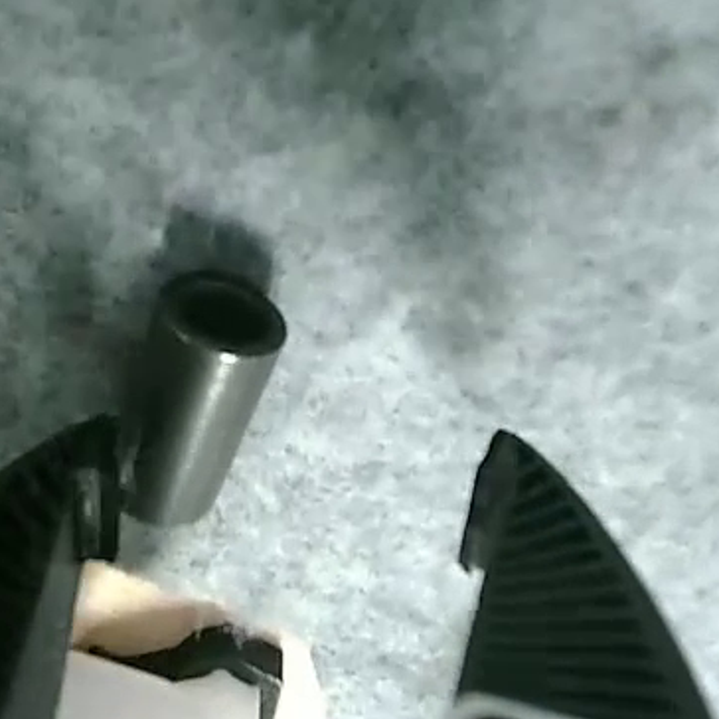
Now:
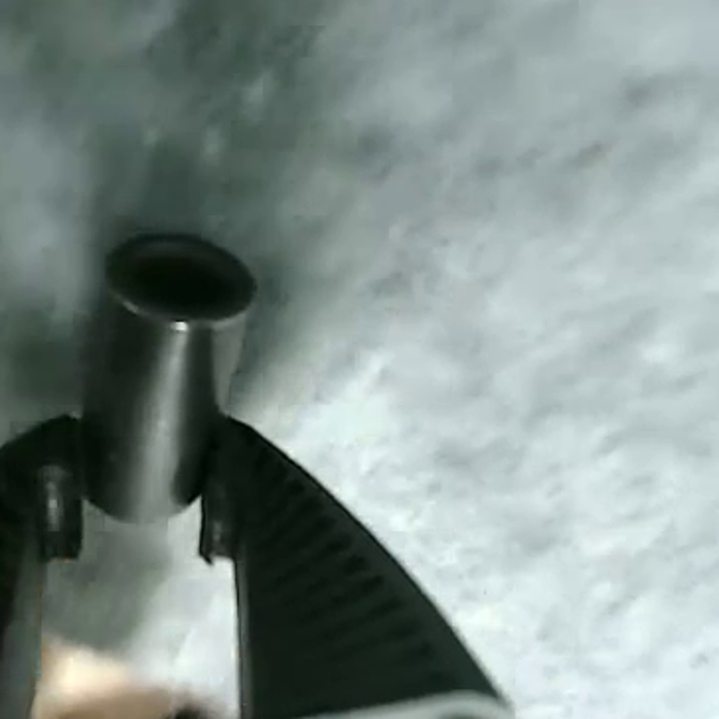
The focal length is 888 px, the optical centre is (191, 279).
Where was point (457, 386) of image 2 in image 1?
[481, 327]
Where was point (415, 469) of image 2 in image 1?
[440, 404]
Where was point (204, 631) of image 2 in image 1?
[233, 552]
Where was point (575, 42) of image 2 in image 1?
[610, 7]
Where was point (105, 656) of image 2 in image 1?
[134, 576]
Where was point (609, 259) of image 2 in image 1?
[629, 215]
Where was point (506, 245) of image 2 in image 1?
[532, 200]
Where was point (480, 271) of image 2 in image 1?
[506, 224]
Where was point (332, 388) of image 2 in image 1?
[359, 330]
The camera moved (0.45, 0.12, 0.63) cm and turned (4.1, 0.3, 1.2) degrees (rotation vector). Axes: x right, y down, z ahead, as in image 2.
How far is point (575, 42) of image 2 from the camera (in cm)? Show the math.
Same point in image 1: (610, 7)
Lens distortion: small
With the camera's turn undone = (610, 7) rotated by (-4.1, -0.3, -1.2) degrees = (591, 67)
Parallax in y = 67 - 42 = 25 px
Pixels from centre = 67 - 279 = -212 px
Depth = (focal length * move down - pixels from centre * move ahead) / parallax = (888 * 0.12 - (-212) * 0.63) / 25 = (106.56 - (-133.56)) / 25 = 240.12 / 25 = 9.6 cm
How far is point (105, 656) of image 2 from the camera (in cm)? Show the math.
Same point in image 1: (134, 576)
Lens distortion: small
With the camera's turn undone = (134, 576) rotated by (-4.1, -0.3, -1.2) degrees = (135, 650)
Parallax in x = 135 - 105 = 30 px
Pixels from centre = 135 - 191 = -56 px
Depth = (focal length * move right - pixels from centre * move ahead) / parallax = (888 * 0.45 - (-56) * 0.63) / 30 = (399.6 - (-35.28)) / 30 = 434.88 / 30 = 14.5 cm
